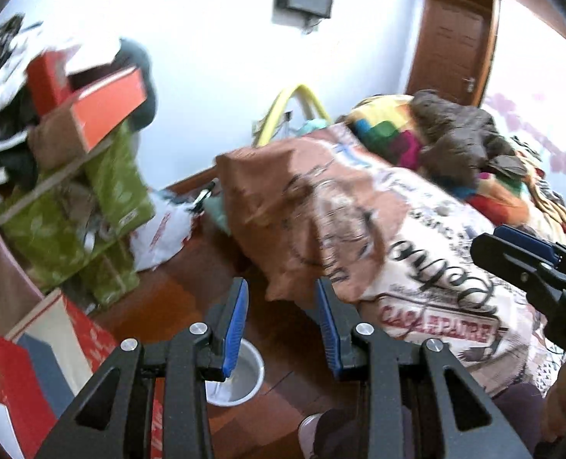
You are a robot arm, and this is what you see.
What's the camera's distance to the point at (399, 80)? No need to be exact. around 2.28 meters
Quick one: depth of the point at (169, 185)? No need to be exact. around 1.10 meters
For the point at (252, 224) and the point at (420, 232), how much farther from the camera is the first? No need to be exact. around 0.12 meters
How far back from the lens is the point at (126, 294)? No need to be exact. around 0.75 meters
i need the depth for the point at (178, 87)
No need to be exact. around 0.83 meters
